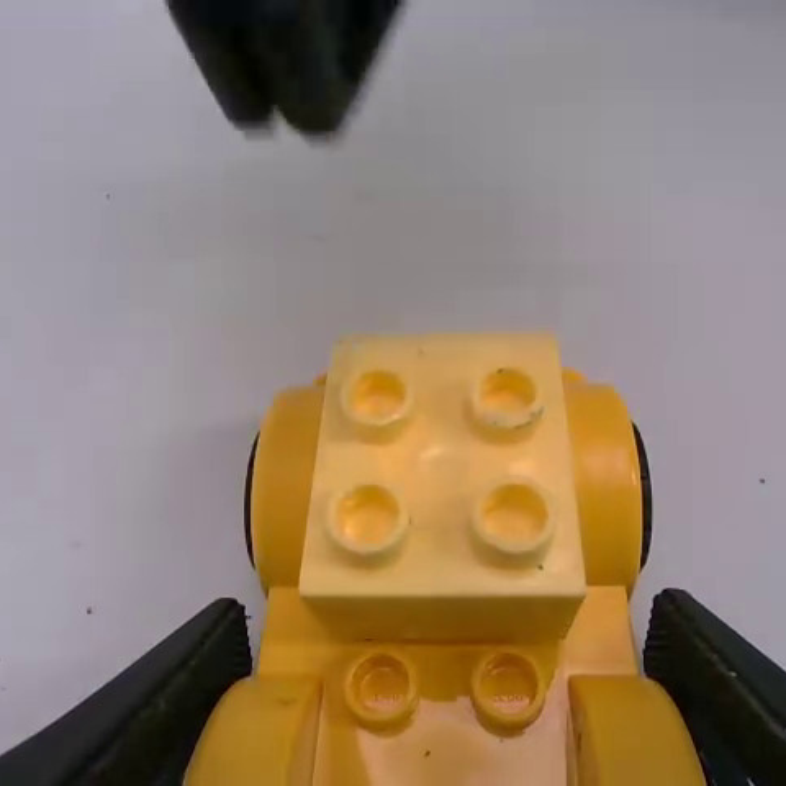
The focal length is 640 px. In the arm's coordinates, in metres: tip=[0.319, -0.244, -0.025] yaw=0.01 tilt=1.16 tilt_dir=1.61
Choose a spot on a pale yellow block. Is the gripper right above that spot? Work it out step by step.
Pale yellow block: pixel (444, 467)
Where the gripper would land: (448, 631)
Offset right in the image ≈ 0.001 m
Offset up in the image ≈ 0.011 m
Image right, in the arm's axes = (cos(yaw), sin(yaw)) = (cos(0.01), sin(0.01)) = (1.000, 0.010)
Image up, in the arm's axes = (-sin(yaw), cos(yaw)) = (-0.010, 1.000)
Move = offset right × image right + offset up × image up = 0.001 × (1.000, 0.010) + 0.011 × (-0.010, 1.000) = (0.001, 0.011) m
Goal = tip + move = (0.319, -0.244) + (0.001, 0.011) = (0.320, -0.233) m
Length of the move = √(0.001² + 0.011²) = 0.011 m
Lined up (within 0.02 m)? 0.011 < 0.02, so yes
